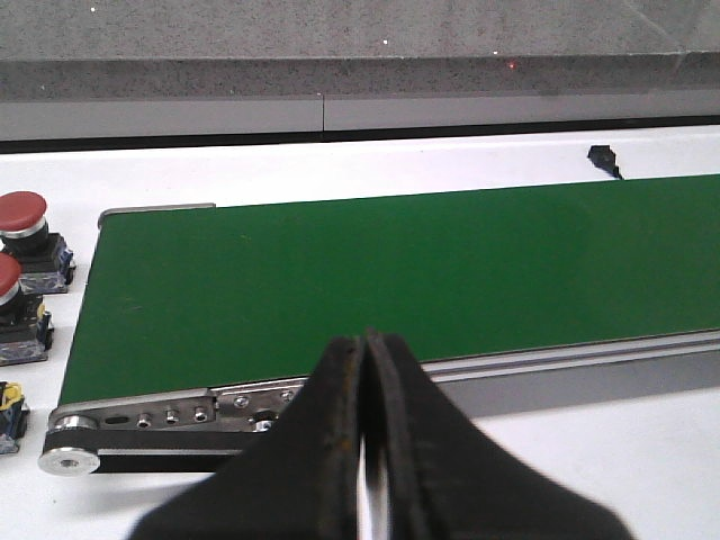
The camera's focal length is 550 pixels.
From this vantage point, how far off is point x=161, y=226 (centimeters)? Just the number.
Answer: 38.3
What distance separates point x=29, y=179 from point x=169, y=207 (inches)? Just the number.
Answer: 8.3
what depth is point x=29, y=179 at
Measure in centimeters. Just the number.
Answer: 51.7
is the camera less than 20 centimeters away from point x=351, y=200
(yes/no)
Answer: No.
